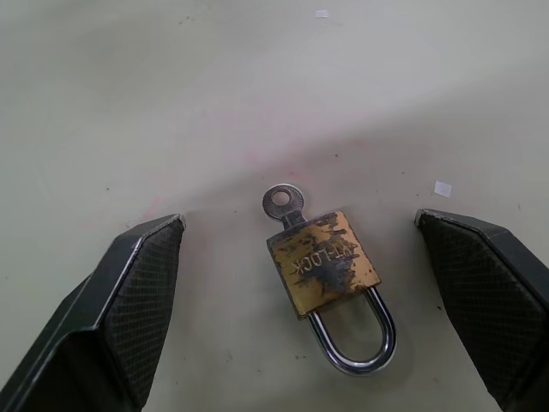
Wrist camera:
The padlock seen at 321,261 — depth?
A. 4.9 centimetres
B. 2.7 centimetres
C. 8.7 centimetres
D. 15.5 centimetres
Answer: C. 8.7 centimetres
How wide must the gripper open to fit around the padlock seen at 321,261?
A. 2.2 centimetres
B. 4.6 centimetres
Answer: A. 2.2 centimetres
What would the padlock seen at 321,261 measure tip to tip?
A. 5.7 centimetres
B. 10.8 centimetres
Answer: A. 5.7 centimetres
